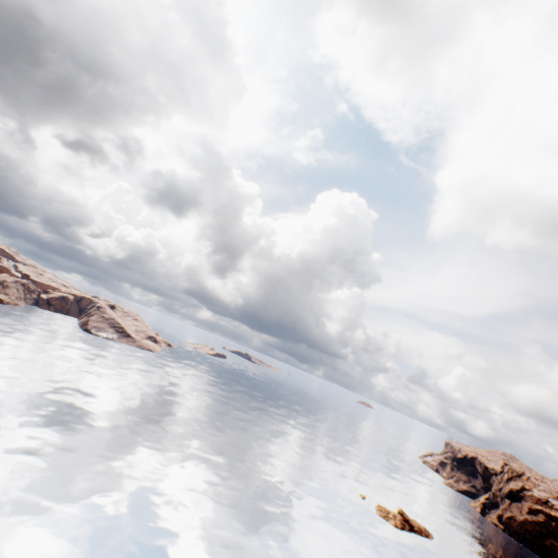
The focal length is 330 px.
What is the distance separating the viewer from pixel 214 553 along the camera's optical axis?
3365 centimetres

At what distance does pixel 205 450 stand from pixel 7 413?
3013 centimetres

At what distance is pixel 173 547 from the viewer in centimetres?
3212

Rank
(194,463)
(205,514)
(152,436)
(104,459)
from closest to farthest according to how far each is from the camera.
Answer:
(205,514), (104,459), (194,463), (152,436)

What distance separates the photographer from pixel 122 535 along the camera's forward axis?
3097cm

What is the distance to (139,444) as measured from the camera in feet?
164

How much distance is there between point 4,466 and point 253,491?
1272 inches

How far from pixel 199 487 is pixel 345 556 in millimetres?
20768

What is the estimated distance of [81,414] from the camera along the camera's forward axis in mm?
52136

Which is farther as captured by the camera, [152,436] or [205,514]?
[152,436]

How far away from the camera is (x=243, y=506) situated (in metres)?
44.8

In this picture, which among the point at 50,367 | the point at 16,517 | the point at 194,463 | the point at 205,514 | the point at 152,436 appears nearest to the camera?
the point at 16,517

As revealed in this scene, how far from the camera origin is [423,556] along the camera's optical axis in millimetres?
52062

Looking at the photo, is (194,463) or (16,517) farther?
(194,463)

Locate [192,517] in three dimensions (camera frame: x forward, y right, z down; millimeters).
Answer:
(37835, -9970, 27418)

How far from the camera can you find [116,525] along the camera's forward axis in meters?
31.8

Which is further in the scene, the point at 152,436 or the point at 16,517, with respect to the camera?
the point at 152,436

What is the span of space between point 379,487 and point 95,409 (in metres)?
64.9

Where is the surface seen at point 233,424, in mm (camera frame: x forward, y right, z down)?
(79880, -11266, 35448)

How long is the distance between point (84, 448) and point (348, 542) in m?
38.3

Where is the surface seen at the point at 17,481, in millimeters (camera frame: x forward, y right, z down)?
(32176, -25805, 19977)

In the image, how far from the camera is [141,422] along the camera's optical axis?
192 ft

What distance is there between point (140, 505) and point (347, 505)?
3911cm
